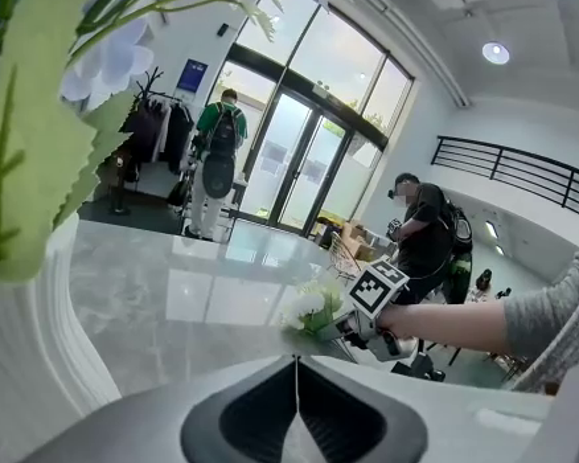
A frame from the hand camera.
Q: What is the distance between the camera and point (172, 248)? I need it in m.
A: 0.5 metres
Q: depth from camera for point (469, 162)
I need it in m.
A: 3.3 metres
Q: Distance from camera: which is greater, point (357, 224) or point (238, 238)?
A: Point (357, 224)
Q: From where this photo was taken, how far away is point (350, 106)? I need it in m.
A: 3.5 metres
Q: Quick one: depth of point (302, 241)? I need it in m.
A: 3.8 metres
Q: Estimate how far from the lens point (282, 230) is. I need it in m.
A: 4.0 metres
